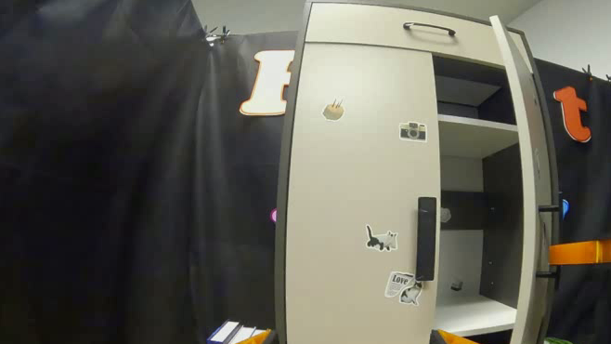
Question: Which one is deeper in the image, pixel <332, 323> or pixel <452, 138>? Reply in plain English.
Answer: Of pixel <452, 138> and pixel <332, 323>, the more remote from the camera is pixel <452, 138>.

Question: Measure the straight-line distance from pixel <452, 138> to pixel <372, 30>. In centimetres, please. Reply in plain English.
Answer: Between pixel <452, 138> and pixel <372, 30>, the distance is 33.2 cm.

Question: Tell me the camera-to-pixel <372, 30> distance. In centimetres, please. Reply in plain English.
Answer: Pixel <372, 30> is at a depth of 54.8 cm.

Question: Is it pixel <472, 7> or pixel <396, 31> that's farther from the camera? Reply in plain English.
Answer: Of pixel <472, 7> and pixel <396, 31>, the more remote from the camera is pixel <472, 7>.

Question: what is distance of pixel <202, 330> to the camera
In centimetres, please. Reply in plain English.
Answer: The range from the camera to pixel <202, 330> is 83.7 cm.

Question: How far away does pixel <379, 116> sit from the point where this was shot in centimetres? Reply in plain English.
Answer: In camera coordinates, pixel <379, 116> has a depth of 49.3 cm.

